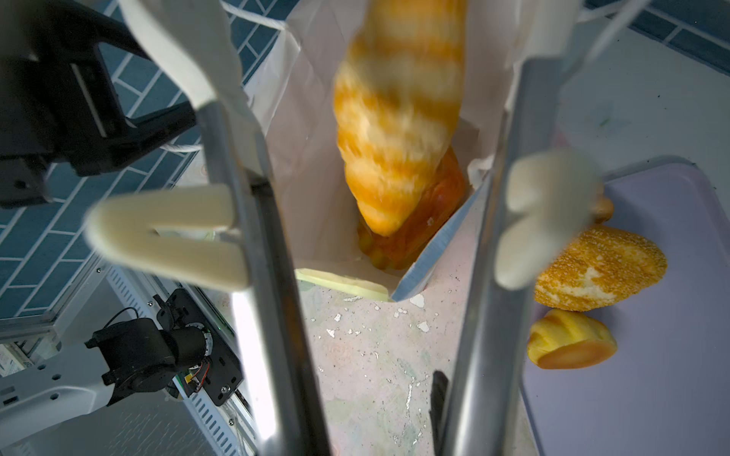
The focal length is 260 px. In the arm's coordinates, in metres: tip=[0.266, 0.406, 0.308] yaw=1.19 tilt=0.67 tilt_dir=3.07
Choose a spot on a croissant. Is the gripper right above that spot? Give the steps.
Croissant: at (398, 118)
Going straight down, the gripper lands at: (415, 309)
Gap right in the picture ≈ 0.010 m (as if seen from straight overhead; perspective puts the point's pixel left of the landing spot)
Gap up in the picture ≈ 0.116 m
Picture right, in the arm's axes = (cos(yaw), sin(yaw)) = (cos(1.19), sin(1.19)) = (0.372, 0.928)
Picture up, in the arm's axes = (-sin(yaw), cos(yaw)) = (-0.928, 0.372)
Move = gap right × picture right + gap up × picture up = 0.010 × (0.372, 0.928) + 0.116 × (-0.928, 0.372) = (-0.104, 0.052) m
Goal = tip + move = (0.266, 0.406) + (-0.104, 0.052) = (0.162, 0.458) m
Distance to move = √((-0.104)² + 0.052²) = 0.116 m
Lined up (within 0.02 m)? 0.116 ≥ 0.02, so no
